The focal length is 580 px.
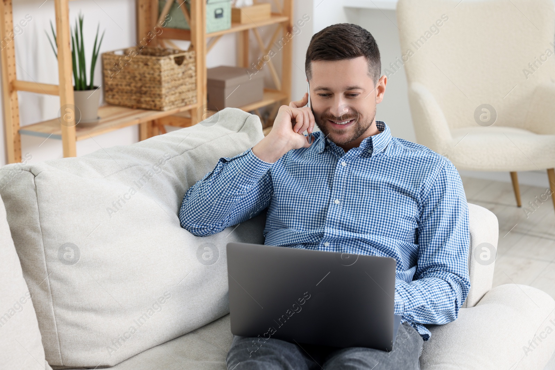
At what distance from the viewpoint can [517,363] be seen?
1118 mm

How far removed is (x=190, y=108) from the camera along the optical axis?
2.79 meters

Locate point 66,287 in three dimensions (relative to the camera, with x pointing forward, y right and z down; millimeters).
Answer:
(1026, -373, 181)

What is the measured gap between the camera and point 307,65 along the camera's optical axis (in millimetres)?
1330

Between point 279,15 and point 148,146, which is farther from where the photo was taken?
point 279,15

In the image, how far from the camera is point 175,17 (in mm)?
2879

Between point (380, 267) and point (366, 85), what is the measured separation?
51cm

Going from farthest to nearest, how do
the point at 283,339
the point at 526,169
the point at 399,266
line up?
the point at 526,169 → the point at 399,266 → the point at 283,339

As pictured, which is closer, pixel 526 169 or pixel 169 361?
pixel 169 361

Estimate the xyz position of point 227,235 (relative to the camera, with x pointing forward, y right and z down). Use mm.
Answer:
(1313, -113, 115)

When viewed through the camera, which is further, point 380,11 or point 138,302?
point 380,11

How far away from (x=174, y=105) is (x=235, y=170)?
4.97 ft

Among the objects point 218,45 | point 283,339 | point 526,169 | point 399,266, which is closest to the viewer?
point 283,339

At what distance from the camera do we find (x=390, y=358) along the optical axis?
1015 millimetres

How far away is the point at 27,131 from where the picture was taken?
226 centimetres

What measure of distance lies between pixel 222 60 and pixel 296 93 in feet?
1.67

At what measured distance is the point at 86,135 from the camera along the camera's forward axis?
2252 mm

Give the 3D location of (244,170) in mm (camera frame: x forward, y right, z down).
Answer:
(1260, -72, -32)

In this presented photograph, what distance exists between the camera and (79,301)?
3.41 ft

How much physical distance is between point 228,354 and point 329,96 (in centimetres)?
60

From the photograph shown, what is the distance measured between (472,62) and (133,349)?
240cm

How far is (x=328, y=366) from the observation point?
1023 mm

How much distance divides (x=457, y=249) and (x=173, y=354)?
62cm
